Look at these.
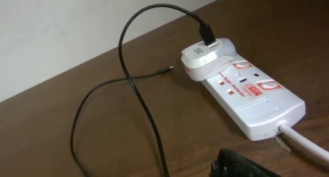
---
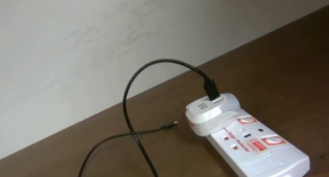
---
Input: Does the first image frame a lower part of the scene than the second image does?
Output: Yes.
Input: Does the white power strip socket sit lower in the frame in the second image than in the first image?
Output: Yes.
